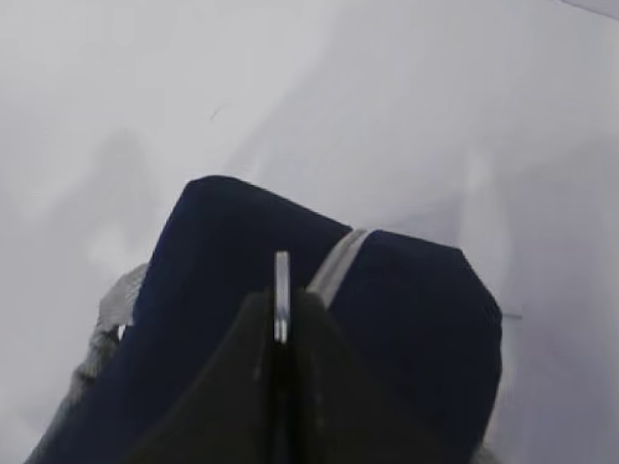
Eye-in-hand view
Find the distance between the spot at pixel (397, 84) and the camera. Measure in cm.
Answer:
About 42.9 cm
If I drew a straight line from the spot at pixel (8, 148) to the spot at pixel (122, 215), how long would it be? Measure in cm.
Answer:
About 10.4 cm
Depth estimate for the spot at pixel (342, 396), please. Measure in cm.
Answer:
About 8.2 cm
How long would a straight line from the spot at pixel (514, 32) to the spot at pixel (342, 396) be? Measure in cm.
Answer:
About 41.2 cm
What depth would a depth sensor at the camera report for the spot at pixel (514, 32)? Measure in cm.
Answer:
About 43.4 cm
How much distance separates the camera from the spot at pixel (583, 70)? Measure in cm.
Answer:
About 42.2 cm
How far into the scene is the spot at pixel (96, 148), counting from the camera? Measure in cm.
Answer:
About 42.7 cm
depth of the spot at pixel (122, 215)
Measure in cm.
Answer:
About 41.1 cm
